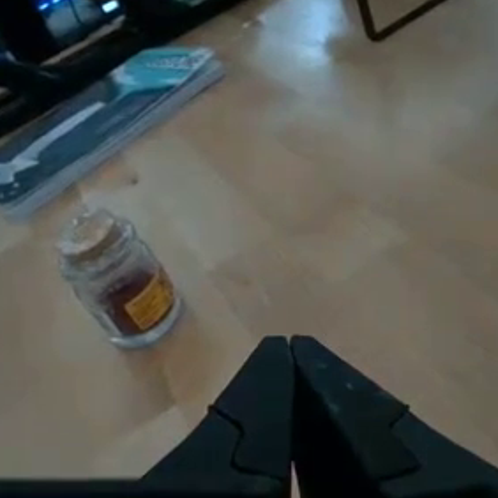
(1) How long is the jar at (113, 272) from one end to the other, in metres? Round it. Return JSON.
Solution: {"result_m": 0.07}
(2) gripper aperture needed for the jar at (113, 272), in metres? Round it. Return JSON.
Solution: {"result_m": 0.04}
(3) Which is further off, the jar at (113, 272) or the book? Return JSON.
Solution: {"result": "book"}
